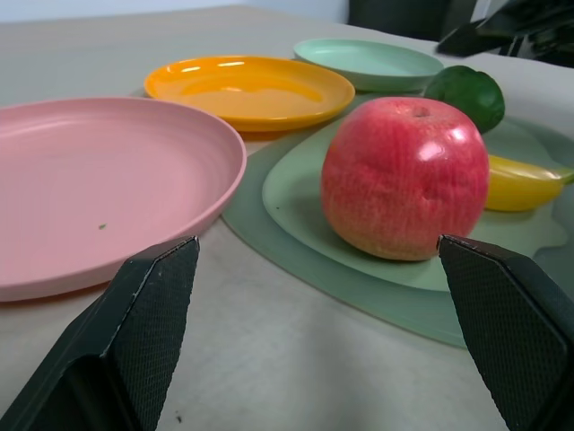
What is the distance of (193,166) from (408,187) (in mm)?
133

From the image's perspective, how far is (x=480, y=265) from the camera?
8.0 cm

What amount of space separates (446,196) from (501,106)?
188 mm

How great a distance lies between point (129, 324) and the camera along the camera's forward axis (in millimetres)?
62

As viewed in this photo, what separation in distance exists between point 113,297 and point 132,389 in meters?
0.017

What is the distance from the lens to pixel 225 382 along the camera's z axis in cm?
11.7

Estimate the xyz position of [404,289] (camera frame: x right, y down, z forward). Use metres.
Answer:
(0.051, 0.031, 0.154)

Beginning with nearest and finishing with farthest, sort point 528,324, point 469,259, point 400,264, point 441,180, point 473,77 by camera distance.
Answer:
point 528,324 < point 469,259 < point 441,180 < point 400,264 < point 473,77

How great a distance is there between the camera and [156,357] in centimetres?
7.3

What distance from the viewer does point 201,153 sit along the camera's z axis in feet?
0.729

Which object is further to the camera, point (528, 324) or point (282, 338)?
point (282, 338)

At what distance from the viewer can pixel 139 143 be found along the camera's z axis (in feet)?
0.778

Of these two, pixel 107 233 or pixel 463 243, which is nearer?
pixel 463 243

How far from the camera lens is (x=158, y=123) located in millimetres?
249

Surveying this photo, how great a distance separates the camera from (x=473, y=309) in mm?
84

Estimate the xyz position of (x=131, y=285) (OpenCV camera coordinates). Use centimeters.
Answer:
(-3.0, 1.3, 6.8)

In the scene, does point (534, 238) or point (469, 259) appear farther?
point (534, 238)

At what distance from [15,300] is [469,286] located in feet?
0.491

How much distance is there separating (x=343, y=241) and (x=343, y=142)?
0.050 metres

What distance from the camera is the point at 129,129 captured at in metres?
0.249

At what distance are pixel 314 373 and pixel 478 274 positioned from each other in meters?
0.067

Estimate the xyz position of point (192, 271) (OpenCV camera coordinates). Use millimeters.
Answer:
(-27, 15, 100)

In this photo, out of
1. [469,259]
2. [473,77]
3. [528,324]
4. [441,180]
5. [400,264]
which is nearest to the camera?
[528,324]
